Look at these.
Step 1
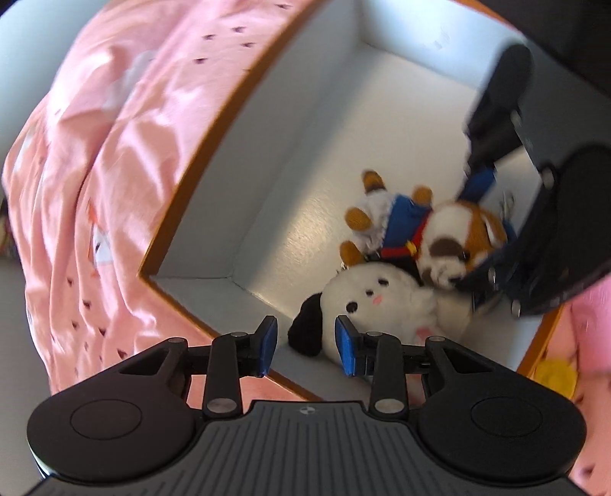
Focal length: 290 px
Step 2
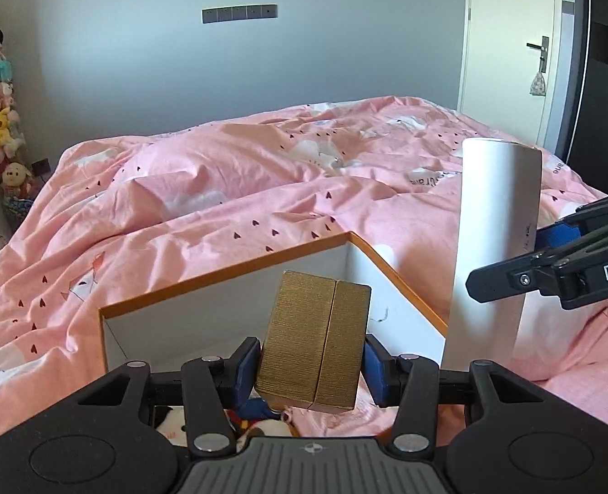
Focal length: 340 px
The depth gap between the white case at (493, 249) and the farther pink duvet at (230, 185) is 50.3cm.
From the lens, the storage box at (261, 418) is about 27.5cm away.
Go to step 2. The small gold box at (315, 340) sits 13.8cm from the camera.
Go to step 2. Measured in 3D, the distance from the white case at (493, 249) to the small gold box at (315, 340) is 10.7cm.
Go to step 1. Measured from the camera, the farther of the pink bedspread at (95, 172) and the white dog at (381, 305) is the pink bedspread.
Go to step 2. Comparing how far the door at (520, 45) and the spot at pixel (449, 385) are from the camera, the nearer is the spot at pixel (449, 385).
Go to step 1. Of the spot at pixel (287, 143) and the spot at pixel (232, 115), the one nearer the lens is the spot at pixel (232, 115).
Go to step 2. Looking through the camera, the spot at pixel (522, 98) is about 178.6cm away.
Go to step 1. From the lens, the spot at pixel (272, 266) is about 24.7cm away.
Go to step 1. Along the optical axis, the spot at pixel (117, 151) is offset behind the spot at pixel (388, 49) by 7.1cm.
